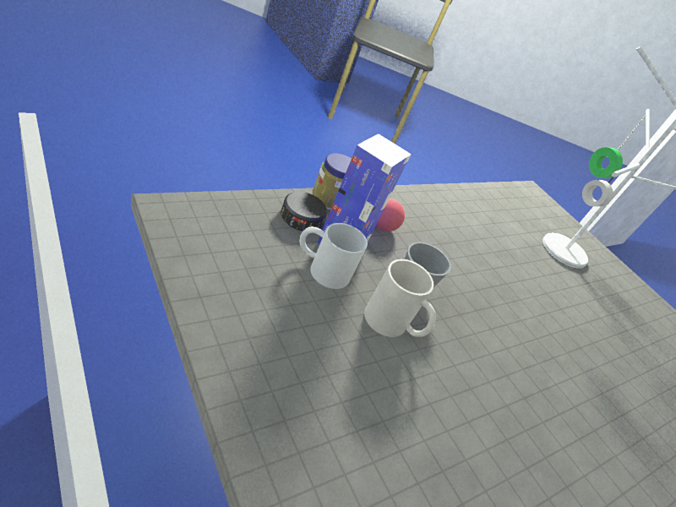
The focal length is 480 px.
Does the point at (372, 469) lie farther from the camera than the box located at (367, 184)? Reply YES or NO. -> NO
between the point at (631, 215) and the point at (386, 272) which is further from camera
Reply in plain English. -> Out of the point at (631, 215) and the point at (386, 272), the one further from the camera is the point at (631, 215).
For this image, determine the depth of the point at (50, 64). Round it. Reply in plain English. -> From where the picture was taken, the point at (50, 64) is about 215 centimeters away.
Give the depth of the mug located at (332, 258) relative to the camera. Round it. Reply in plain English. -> From the viewpoint of this photo, the mug located at (332, 258) is 78 centimeters away.
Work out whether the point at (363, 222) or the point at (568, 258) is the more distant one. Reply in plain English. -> Of the point at (363, 222) and the point at (568, 258), the more distant from the viewpoint is the point at (568, 258).
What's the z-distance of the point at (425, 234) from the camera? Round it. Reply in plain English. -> The point at (425, 234) sits 103 centimeters from the camera.
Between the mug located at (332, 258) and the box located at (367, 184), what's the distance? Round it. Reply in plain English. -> Between the mug located at (332, 258) and the box located at (367, 184), the distance is 13 centimeters.
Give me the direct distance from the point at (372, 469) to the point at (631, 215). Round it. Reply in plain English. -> The segment joining the point at (372, 469) and the point at (631, 215) has a length of 243 centimeters.
